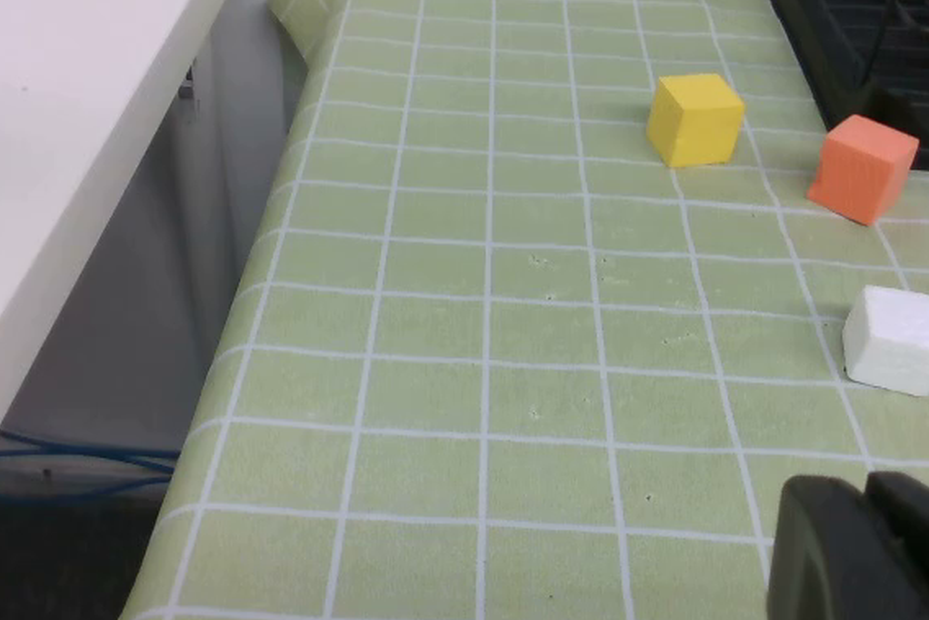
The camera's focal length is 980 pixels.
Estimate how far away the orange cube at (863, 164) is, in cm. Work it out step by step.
True size ≈ 4.8 cm
Endpoints: (843, 214), (879, 125)
Apparent size = √((879 - 843)² + (214 - 125)²) = 96 px
Depth = focal length · true size / apparent size = 980 · 4.8 / 96 = 49.0 cm
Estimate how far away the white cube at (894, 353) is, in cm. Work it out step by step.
True size ≈ 4.2 cm
Endpoints: (887, 388), (909, 291)
Apparent size = √((909 - 887)² + (388 - 291)²) = 99 px
Depth = focal length · true size / apparent size = 980 · 4.2 / 99 = 41.6 cm
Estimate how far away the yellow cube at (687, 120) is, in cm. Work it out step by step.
True size ≈ 5.0 cm
Endpoints: (650, 120), (741, 120)
Apparent size = 741 - 650 = 91 px
Depth = focal length · true size / apparent size = 980 · 5.0 / 91 = 53.8 cm
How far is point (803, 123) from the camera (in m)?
0.594
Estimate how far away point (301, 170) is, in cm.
52.8
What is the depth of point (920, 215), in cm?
52.1
